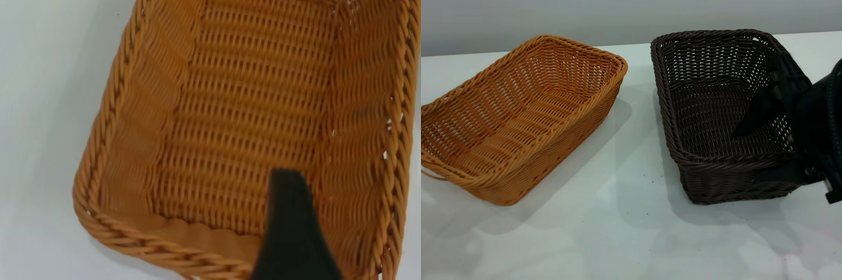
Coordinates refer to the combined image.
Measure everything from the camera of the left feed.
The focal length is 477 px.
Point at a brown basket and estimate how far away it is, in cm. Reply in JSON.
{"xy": [262, 93], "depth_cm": 45.7}
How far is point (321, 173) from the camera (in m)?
0.420
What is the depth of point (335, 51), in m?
0.475
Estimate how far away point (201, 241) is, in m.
0.347
